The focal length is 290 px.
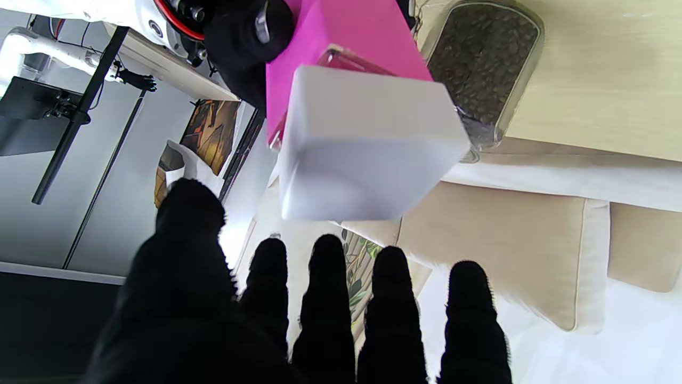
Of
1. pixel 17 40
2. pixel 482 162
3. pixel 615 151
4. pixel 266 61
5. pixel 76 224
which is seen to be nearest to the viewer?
pixel 266 61

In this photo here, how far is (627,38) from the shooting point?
256 mm

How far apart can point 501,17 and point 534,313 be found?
43.2 cm

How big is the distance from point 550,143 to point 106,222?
118.05 inches

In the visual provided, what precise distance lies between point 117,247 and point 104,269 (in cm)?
22.2

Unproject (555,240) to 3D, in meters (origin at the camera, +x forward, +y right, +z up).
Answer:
(0.480, 0.376, -0.071)

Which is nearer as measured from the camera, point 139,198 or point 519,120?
point 519,120

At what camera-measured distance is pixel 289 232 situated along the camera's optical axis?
1115mm

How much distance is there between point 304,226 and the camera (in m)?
1.066

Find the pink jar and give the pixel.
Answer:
(341, 32)

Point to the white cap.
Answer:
[367,144]

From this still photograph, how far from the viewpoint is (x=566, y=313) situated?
0.426 metres

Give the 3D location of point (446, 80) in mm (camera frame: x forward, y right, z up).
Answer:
(281, 113, 113)

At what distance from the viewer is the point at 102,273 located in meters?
2.546

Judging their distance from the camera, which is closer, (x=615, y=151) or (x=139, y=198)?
(x=615, y=151)

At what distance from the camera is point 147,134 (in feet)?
7.984

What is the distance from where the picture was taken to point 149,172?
2.528m

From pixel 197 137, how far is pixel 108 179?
0.785 metres

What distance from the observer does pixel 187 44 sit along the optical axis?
0.216 m
